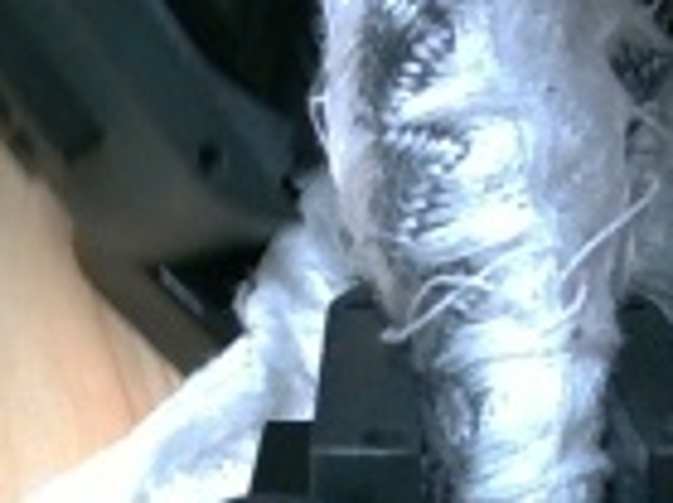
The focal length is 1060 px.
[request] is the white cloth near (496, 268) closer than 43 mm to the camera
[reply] no
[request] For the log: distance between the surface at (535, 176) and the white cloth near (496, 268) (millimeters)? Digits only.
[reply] 8
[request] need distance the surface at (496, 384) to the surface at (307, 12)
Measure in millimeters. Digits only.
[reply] 34
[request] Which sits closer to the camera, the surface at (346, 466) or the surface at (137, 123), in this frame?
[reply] surface at (346, 466)
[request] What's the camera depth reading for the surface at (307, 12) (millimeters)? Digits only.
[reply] 87
